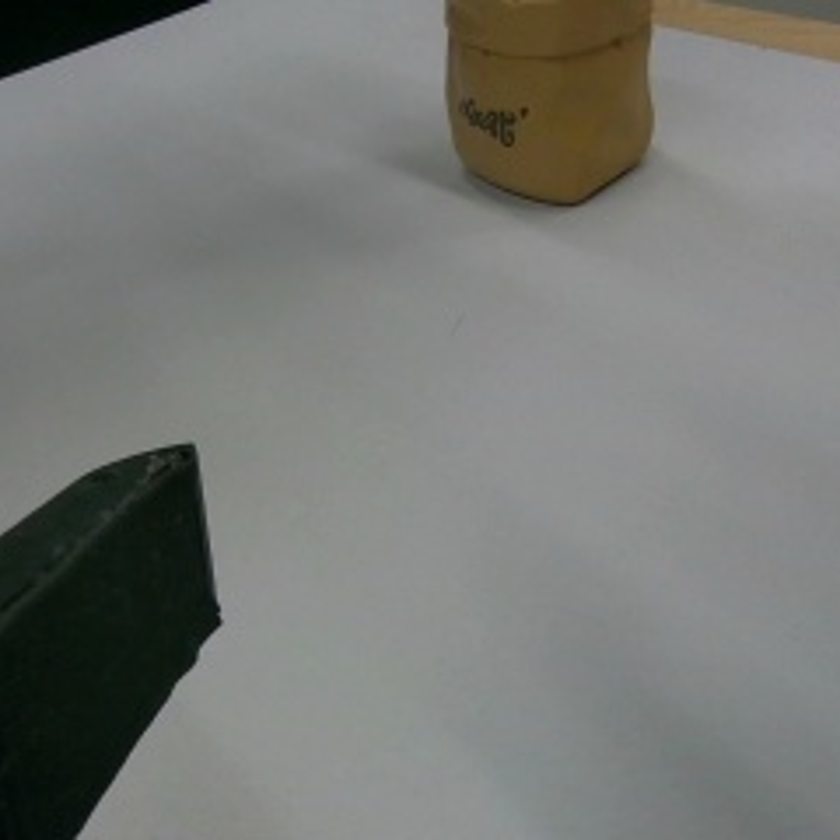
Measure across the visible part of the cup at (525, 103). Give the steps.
Actual size ≈ 7.7 cm
Edges: (449, 103), (649, 103)
Size in the image = 649 - 449 = 200 px
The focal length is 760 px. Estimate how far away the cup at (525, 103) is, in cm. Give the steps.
Distance from the camera = focal length · actual size / size in the image = 760 · 7.7 / 200 = 29.3 cm
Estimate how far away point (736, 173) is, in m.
0.30
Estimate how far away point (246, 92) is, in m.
0.43
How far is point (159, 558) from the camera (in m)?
0.08
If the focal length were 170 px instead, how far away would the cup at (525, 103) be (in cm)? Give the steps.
Distance from the camera = focal length · actual size / size in the image = 170 · 7.7 / 200 = 6.5 cm
